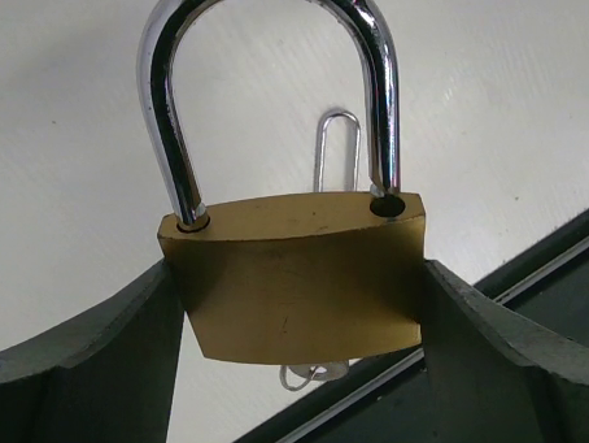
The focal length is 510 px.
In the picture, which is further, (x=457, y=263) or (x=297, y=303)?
(x=457, y=263)

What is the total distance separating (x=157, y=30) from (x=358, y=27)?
1.53 inches

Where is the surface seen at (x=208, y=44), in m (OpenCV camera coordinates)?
(-0.045, -0.092, 0.265)

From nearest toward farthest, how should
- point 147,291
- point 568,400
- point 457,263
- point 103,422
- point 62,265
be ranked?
point 568,400 < point 103,422 < point 147,291 < point 62,265 < point 457,263

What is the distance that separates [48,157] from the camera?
0.267m

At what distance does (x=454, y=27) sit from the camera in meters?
0.290

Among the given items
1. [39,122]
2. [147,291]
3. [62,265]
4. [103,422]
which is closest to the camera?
[103,422]

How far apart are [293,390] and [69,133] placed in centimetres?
21.7

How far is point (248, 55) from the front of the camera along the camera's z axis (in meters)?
0.271

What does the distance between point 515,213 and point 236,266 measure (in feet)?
0.900

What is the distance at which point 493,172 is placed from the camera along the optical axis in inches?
12.95

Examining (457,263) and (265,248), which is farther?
(457,263)

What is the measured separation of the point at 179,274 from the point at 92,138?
16.6 cm

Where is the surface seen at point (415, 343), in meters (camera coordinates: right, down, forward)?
(0.034, 0.034, 0.144)

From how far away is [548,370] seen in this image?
69 millimetres

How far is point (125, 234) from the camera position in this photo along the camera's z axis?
0.290 m

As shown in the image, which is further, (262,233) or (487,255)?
(487,255)

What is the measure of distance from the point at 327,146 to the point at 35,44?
0.523 ft

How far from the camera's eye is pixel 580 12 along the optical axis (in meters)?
0.304

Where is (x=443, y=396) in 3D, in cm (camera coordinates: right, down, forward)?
(3.4, 4.1, 11.7)

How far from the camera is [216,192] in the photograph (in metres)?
0.293

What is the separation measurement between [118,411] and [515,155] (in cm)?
30.5

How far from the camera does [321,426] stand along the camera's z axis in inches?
14.61
